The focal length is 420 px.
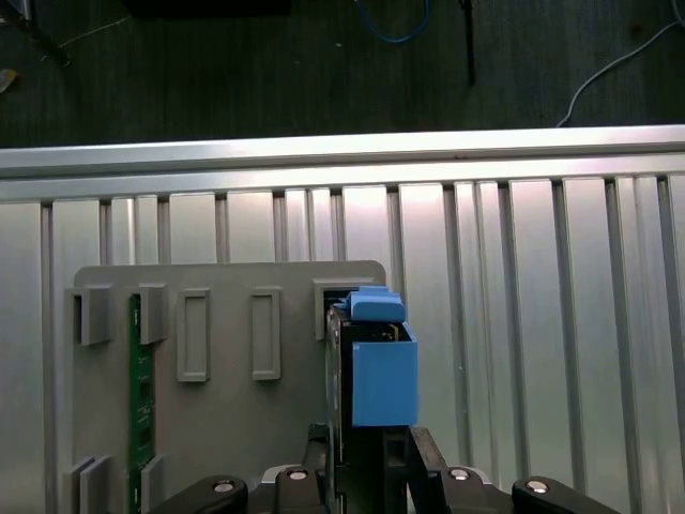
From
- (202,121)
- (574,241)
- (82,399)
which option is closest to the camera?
(82,399)

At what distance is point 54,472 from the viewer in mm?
277

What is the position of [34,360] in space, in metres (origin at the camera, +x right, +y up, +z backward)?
(-0.206, -0.065, -0.279)

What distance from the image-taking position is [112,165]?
0.945ft

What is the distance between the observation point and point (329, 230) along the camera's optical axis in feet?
0.961

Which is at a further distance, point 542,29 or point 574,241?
point 542,29

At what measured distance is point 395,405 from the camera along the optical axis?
130 mm

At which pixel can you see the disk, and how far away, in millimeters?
[380, 369], 130 millimeters

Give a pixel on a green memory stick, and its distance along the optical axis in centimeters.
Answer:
(135, 375), 25.2 centimeters

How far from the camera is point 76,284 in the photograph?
276 mm

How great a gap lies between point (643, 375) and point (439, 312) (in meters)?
0.155

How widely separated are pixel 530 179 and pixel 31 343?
36.2 cm

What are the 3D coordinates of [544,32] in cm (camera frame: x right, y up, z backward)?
(57.9, 66.0, -120.4)

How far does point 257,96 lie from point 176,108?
0.216 meters

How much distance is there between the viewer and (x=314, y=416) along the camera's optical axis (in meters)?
0.277

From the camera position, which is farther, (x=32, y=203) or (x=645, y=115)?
(x=645, y=115)

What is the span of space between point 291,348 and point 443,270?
4.60 inches

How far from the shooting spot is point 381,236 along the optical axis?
29.5cm

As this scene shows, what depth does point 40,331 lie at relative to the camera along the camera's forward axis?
0.919 ft
